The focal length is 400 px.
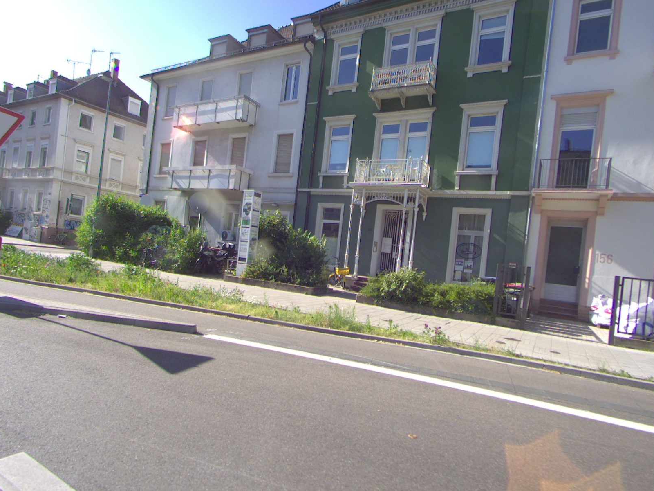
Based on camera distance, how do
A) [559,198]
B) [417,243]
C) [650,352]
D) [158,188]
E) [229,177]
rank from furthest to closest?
[158,188]
[229,177]
[417,243]
[559,198]
[650,352]

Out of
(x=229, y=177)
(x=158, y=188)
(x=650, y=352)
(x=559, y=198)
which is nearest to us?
(x=650, y=352)

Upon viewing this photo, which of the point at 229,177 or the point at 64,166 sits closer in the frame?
the point at 229,177

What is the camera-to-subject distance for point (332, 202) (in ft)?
61.8

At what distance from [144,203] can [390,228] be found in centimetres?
1618

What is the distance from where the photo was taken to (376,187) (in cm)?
1631

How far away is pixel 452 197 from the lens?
53.0 ft

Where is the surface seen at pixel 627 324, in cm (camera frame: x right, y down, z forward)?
(696, 177, 967)

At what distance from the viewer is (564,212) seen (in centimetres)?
1435

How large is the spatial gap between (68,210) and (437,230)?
29.4 m

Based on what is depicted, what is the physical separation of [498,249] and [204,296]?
35.3ft

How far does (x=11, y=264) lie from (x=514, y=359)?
12.7m

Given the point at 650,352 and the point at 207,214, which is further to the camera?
the point at 207,214

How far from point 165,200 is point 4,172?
23039 mm

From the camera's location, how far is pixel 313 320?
8.63 meters

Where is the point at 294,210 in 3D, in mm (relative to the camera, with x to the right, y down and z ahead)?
(-1644, -1648, 19879)

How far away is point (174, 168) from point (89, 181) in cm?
1473

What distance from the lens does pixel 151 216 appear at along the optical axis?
20.6 meters

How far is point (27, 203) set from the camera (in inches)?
1323

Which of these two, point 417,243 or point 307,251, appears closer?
point 307,251

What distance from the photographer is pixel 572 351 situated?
27.8ft

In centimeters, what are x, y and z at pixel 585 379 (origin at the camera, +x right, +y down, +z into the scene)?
(403, 202, 646)

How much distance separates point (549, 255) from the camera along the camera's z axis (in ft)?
49.7
